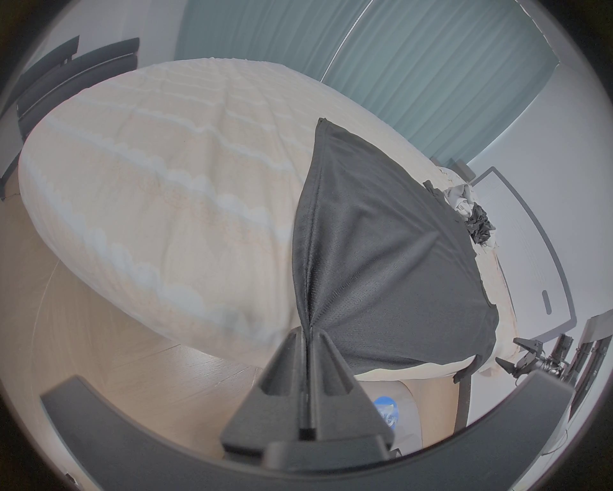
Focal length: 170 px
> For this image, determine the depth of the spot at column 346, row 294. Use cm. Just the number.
12.7
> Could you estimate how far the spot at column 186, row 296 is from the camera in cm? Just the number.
8.4
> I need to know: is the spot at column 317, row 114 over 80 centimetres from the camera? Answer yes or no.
no
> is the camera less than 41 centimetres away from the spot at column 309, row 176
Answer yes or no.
yes
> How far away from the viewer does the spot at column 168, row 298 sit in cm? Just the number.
8.0
